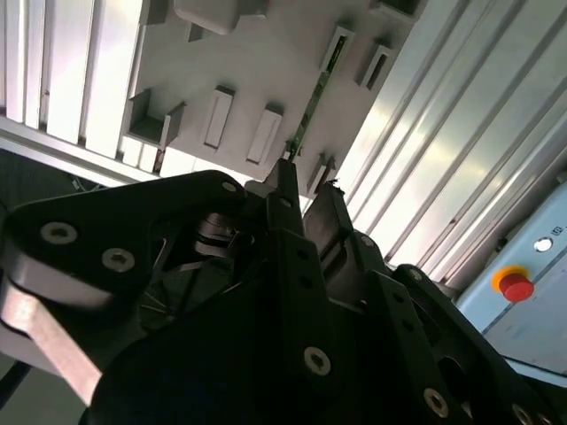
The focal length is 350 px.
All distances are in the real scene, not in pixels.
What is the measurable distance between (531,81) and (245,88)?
0.827 ft

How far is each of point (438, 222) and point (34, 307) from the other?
0.385 meters

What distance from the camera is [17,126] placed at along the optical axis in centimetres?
35.1

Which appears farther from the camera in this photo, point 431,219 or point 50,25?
point 431,219

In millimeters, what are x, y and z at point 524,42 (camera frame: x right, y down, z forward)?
(203, -141, 291)

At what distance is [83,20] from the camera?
300mm

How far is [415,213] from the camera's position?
1.247 ft

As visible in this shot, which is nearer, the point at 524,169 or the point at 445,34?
the point at 445,34

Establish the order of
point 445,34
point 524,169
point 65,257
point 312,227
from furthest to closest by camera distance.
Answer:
point 524,169, point 445,34, point 312,227, point 65,257

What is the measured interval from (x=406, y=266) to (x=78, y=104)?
0.346 meters

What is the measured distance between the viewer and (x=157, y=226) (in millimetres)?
86

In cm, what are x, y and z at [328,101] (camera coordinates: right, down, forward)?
(4.2, -9.9, 31.6)

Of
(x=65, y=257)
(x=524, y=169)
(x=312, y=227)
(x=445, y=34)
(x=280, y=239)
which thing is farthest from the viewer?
(x=524, y=169)

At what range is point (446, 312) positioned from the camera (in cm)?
10.4

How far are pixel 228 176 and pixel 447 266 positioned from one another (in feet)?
1.233

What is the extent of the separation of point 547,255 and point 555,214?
0.049 meters

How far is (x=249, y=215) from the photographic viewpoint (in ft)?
0.361

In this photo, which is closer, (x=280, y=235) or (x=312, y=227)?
(x=280, y=235)

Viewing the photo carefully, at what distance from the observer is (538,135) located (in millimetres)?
329

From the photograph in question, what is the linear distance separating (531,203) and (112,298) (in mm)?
419

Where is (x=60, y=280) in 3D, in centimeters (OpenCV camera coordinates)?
(-4.0, 1.3, 6.3)

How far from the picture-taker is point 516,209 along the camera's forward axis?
36.8 centimetres

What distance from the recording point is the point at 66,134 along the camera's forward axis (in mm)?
353
